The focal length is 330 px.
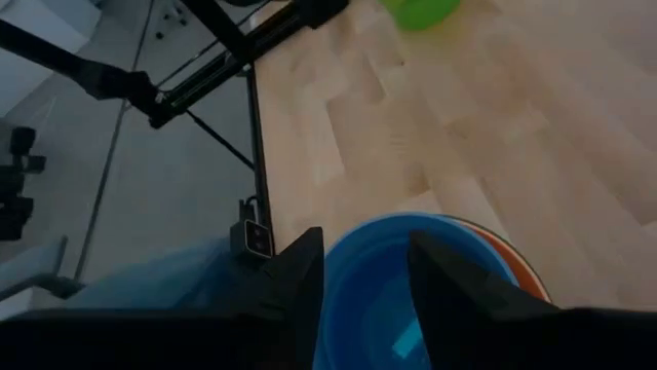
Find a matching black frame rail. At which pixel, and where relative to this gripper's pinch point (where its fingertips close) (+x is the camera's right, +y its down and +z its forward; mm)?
(252, 154), offset (-142, -73, 454)

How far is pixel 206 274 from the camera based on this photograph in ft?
2.159

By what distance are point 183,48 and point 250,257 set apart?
9.651ft

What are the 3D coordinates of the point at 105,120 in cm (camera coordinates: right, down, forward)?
(-209.6, -61.5, 307.8)

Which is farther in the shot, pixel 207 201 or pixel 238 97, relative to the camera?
pixel 207 201

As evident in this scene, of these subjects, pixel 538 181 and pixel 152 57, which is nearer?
pixel 538 181

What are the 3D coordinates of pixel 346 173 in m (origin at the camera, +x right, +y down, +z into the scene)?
(0.021, -0.017, 0.425)

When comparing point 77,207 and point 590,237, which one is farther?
point 77,207

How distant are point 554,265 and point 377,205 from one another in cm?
17.6

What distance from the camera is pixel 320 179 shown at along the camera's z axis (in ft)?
1.450

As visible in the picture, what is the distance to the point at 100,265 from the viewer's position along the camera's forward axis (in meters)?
2.008

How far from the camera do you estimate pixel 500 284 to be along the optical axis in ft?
0.220

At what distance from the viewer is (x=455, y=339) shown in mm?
70

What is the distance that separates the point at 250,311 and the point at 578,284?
11.59 inches

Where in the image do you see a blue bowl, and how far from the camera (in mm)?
[372,293], 266 mm

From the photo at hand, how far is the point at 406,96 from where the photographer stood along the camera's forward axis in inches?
17.13

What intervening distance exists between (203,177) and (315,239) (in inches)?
76.72

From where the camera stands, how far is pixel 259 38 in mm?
687

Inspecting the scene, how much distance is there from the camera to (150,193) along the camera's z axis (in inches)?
83.17
